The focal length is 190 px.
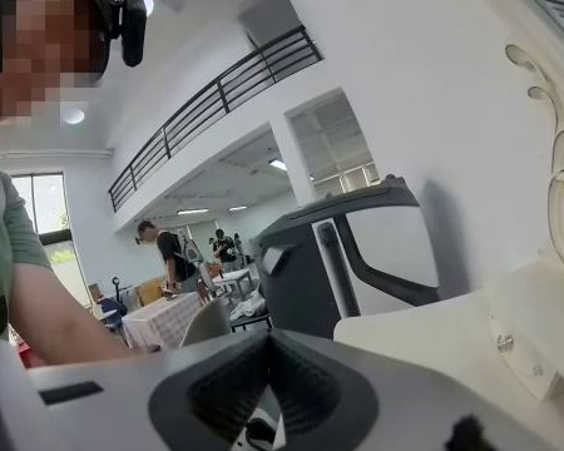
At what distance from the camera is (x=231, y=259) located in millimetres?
4413

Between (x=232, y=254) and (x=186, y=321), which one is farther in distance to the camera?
(x=232, y=254)

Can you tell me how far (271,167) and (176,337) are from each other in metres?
3.713

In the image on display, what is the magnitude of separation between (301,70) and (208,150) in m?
1.744

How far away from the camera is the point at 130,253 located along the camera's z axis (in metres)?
4.394

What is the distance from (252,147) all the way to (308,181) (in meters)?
1.731

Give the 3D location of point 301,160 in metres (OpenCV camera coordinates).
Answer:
(0.240, -0.787, 2.256)

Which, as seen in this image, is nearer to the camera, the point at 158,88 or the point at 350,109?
the point at 350,109

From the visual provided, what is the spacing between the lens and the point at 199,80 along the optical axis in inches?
111.38

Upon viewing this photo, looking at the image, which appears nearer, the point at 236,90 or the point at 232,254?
the point at 236,90

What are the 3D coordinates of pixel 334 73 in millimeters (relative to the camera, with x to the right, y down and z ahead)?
(641, -1832, 1932)

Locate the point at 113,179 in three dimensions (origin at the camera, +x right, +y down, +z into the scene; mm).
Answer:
(-4784, -1412, 4220)

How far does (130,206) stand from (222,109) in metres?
3.223

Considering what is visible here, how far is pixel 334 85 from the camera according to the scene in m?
1.960

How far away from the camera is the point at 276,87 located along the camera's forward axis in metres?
2.216

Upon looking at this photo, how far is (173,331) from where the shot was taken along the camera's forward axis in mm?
1388

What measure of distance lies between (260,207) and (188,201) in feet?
7.136

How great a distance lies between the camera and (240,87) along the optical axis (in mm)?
2601

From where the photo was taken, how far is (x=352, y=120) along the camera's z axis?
122.86 inches

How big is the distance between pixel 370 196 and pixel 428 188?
0.405 metres

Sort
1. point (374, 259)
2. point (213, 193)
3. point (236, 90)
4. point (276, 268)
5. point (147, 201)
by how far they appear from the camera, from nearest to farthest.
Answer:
point (374, 259), point (276, 268), point (236, 90), point (147, 201), point (213, 193)

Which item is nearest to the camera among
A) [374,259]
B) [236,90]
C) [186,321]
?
[374,259]

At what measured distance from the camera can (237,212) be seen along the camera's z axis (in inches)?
243.28
